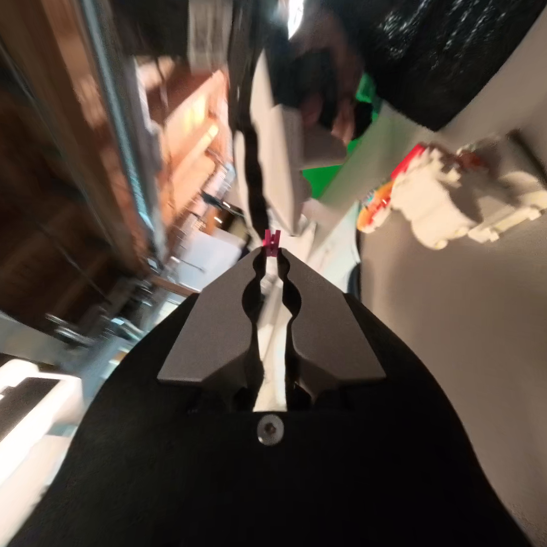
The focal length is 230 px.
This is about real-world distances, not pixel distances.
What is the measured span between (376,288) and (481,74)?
0.568 feet

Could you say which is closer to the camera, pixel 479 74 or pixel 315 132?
pixel 315 132

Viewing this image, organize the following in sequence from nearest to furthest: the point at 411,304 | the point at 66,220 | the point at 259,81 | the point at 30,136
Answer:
the point at 259,81 → the point at 411,304 → the point at 30,136 → the point at 66,220

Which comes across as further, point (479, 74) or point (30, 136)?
point (30, 136)

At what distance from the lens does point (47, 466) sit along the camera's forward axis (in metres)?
0.49

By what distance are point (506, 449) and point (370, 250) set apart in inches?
6.92

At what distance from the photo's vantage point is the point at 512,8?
0.15m

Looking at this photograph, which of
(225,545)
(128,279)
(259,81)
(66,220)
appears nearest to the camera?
(225,545)

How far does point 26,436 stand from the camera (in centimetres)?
35.7

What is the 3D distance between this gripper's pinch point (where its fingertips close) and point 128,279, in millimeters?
5613

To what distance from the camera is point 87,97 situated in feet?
9.32

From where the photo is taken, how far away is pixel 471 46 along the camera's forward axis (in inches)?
6.26

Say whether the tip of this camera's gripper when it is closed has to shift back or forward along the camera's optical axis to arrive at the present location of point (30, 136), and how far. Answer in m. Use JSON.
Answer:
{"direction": "forward", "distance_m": 2.241}

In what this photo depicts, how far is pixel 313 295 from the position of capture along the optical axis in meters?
0.10

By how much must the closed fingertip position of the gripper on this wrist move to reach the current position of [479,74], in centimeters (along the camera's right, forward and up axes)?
(15.0, 1.5, 13.0)

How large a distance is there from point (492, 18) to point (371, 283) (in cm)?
19.2

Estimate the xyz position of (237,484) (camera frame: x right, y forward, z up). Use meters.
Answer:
(-0.007, 0.043, -0.039)

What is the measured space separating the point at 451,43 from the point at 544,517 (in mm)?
255

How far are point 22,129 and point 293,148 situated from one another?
3621mm

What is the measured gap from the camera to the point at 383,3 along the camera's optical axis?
157 mm

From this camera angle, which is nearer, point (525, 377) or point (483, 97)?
point (525, 377)

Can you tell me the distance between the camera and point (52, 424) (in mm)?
513

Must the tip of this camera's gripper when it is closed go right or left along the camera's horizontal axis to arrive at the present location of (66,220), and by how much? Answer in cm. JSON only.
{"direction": "left", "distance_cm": 294.9}

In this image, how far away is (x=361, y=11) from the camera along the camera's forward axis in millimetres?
163

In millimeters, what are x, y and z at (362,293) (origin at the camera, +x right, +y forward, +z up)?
(84, 218, -19)

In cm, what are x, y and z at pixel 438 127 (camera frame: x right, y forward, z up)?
(14.6, 20.3, 12.9)

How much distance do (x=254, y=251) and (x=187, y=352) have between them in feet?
0.22
